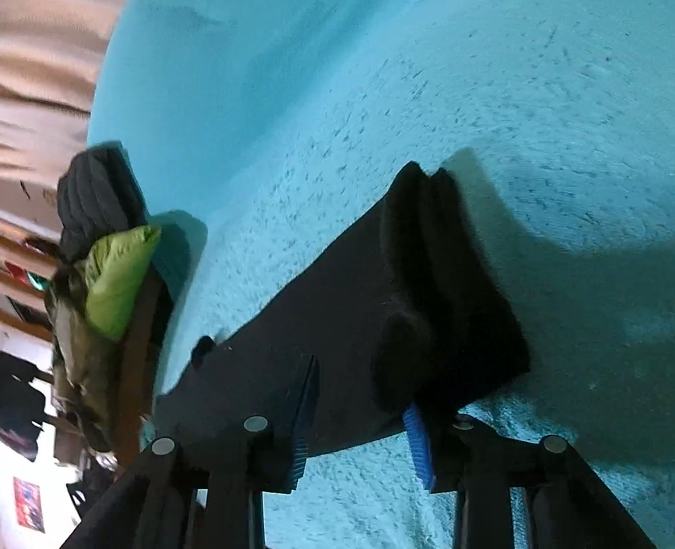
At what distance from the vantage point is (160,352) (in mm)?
788

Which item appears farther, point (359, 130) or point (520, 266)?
point (359, 130)

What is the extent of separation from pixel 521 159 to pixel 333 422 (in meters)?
0.146

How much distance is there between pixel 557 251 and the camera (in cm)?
9.5

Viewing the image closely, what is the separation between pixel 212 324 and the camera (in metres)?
0.400

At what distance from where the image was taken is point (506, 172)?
0.123 metres

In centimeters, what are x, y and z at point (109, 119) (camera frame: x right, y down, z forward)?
(-53.4, -36.1, 52.3)

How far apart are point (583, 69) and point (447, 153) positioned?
0.094 meters

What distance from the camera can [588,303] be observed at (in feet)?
0.263

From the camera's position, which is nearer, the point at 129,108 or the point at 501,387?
the point at 501,387

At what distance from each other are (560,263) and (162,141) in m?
0.722

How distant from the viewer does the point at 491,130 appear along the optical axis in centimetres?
13.7

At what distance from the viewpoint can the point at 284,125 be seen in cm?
50.0

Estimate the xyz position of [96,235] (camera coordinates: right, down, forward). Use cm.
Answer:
(-74.3, -12.3, 75.4)

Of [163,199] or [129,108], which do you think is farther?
[163,199]

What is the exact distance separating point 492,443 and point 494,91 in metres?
0.174

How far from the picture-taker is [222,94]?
481 millimetres
